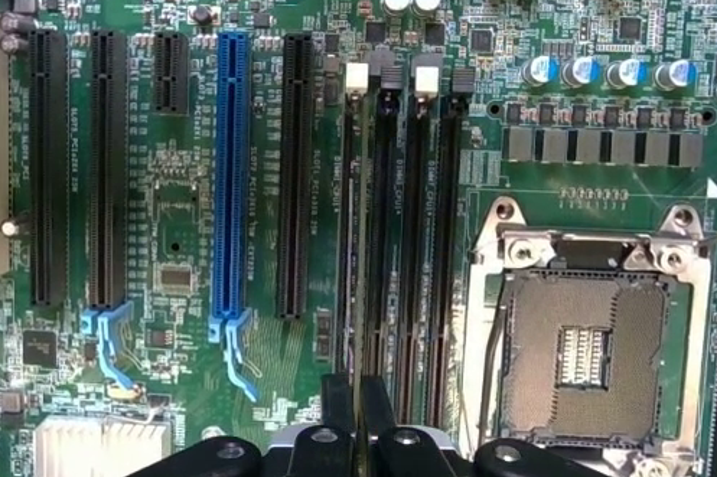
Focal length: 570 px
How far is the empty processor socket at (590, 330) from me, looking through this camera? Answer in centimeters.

The camera is 18.5 centimeters from the empty processor socket at (590, 330).

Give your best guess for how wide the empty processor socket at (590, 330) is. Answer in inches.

I'd estimate 1.9 inches.

